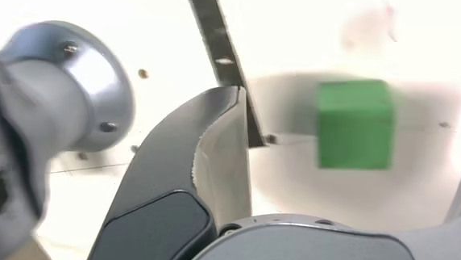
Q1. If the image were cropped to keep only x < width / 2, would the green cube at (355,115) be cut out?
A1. yes

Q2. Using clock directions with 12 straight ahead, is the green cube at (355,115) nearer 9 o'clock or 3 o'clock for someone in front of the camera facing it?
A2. 9 o'clock

